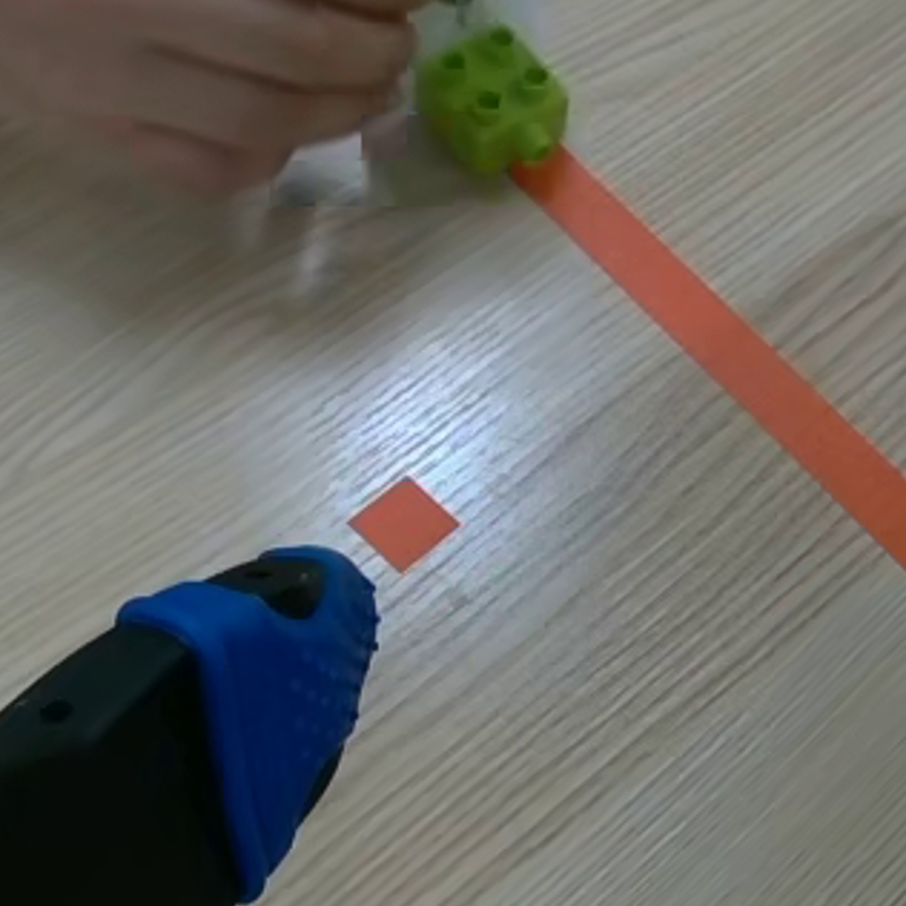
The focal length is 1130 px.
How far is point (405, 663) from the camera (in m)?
0.271
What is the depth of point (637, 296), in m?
0.314
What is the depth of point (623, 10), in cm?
35.1
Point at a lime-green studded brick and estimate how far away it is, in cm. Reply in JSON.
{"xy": [491, 98], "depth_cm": 31.3}
